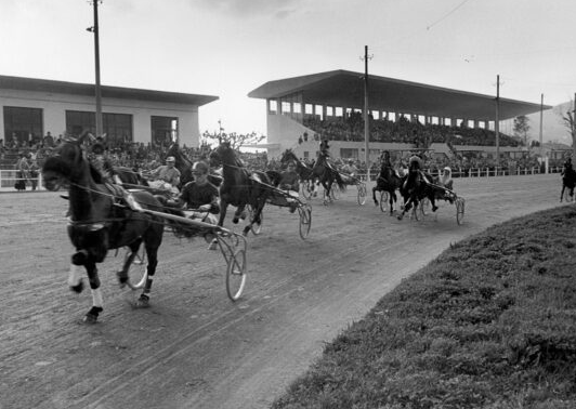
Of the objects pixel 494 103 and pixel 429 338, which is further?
pixel 494 103

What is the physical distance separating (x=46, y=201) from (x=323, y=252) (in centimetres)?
1111

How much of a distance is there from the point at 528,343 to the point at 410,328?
46.8 inches

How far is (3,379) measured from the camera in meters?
4.64

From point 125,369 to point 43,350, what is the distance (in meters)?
0.94

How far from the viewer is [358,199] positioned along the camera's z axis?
21496 millimetres

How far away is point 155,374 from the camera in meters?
4.84

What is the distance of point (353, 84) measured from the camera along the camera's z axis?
5389 cm

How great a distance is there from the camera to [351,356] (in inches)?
195

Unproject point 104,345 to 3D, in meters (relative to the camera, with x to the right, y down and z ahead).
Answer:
(-1.76, 1.36, 5.46)

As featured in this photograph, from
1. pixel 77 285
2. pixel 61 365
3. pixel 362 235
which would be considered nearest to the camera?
pixel 61 365

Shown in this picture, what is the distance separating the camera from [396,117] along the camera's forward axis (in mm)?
66913

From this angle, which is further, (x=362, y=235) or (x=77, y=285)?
(x=362, y=235)

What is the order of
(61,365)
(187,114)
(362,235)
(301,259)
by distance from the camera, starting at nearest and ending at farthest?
(61,365), (301,259), (362,235), (187,114)

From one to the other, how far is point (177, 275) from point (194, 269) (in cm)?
47

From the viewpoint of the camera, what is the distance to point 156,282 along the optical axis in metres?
8.03

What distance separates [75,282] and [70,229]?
2.11ft

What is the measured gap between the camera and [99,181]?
6.12 m

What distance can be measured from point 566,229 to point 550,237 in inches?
56.8

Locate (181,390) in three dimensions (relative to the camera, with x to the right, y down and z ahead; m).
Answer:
(-0.86, 1.49, 4.58)

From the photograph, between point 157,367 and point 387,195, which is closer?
point 157,367

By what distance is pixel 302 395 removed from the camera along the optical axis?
13.8 ft

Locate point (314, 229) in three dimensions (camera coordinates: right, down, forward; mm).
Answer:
(663, 636, 14278)
